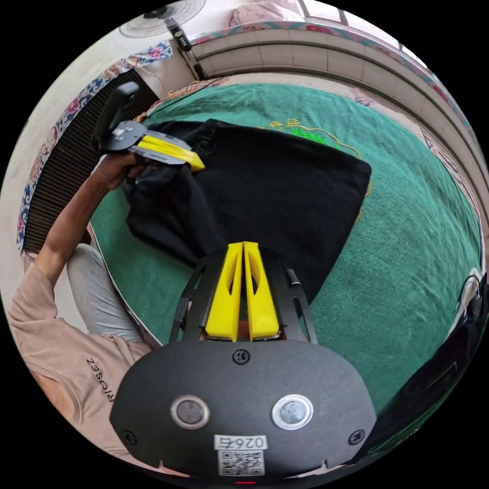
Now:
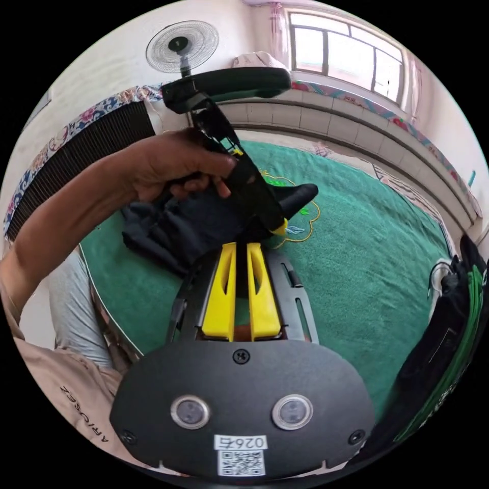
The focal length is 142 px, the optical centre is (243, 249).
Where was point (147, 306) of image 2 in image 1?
[164, 303]
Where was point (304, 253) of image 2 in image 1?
[348, 246]
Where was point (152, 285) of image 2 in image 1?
[166, 280]
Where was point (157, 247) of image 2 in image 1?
[165, 236]
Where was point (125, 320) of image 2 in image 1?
[145, 314]
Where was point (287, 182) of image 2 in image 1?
[326, 136]
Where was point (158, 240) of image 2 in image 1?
[164, 226]
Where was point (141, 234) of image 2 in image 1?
[148, 223]
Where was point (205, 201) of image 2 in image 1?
[216, 168]
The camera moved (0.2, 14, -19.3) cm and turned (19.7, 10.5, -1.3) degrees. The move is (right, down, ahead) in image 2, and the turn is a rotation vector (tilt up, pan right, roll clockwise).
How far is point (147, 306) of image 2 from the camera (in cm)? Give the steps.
In image 1: (164, 303)
Lens distortion: too large to triangulate
Depth ≈ 60.7 cm
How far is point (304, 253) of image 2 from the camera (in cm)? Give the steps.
In image 1: (348, 246)
Lens distortion: too large to triangulate
Depth ≈ 67.5 cm
